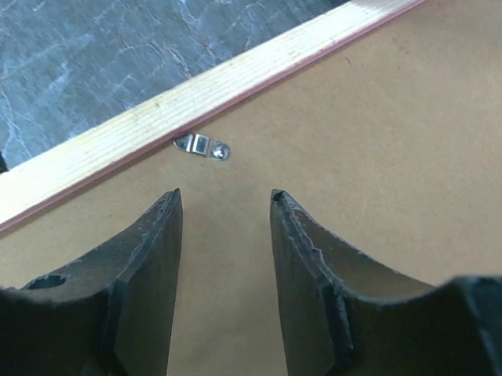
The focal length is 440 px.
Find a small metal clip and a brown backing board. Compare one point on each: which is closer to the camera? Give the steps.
Small metal clip: at (195, 144), depth ≈ 17.3 cm
Brown backing board: at (459, 140), depth ≈ 20.8 cm
Comparison: 17.3 < 20.8
Closer: small metal clip
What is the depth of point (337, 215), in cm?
18.1
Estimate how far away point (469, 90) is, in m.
0.218
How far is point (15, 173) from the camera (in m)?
0.146
